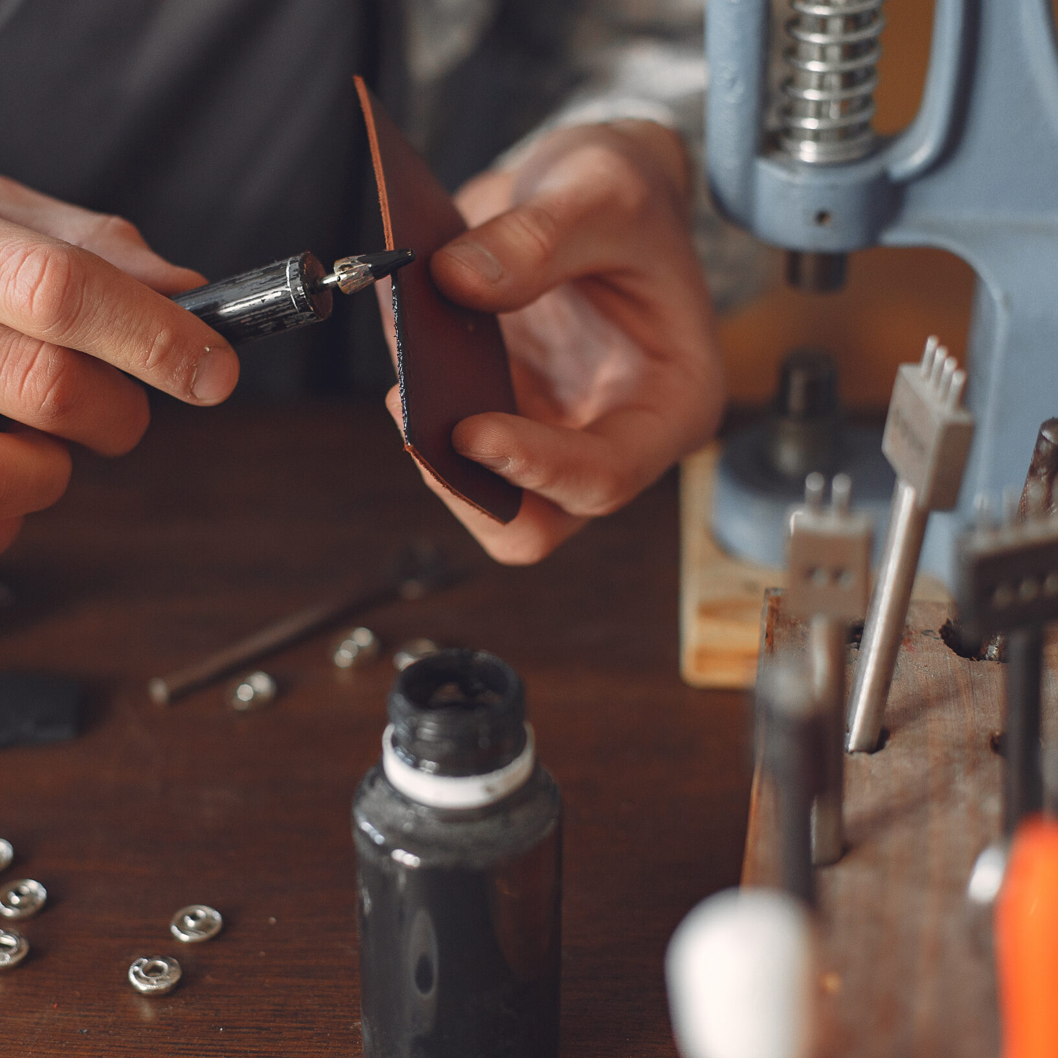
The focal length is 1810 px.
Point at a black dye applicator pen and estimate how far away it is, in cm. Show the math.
Pixel: (285, 294)
Edge pixels: (191, 312), (413, 259)
Apparent size = √((413 − 191)² + (312 − 259)²) = 228 px
Real size ≈ 4.9 cm
Depth = focal length × real size / apparent size = 1810 × 4.9 / 228 = 38.9 cm
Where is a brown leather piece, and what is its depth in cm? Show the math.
Pixel: (436, 326)
Edge pixels: (360, 77), (485, 515)
Apparent size = √((485 − 360)² + (515 − 77)²) = 455 px
Real size ≈ 10.2 cm
Depth = focal length × real size / apparent size = 1810 × 10.2 / 455 = 40.6 cm
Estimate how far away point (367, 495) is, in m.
0.551
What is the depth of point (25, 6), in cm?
58.0
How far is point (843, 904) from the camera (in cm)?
30.9
